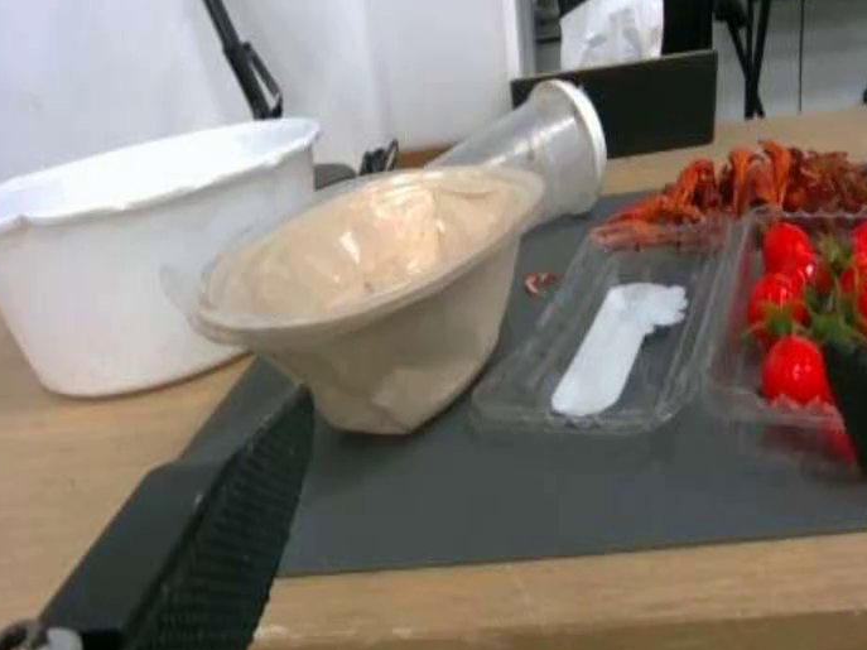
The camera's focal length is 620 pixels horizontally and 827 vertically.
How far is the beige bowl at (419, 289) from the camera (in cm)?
34.2
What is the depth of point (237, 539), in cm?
9.0
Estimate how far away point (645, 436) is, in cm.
26.1
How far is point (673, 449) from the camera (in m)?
0.251
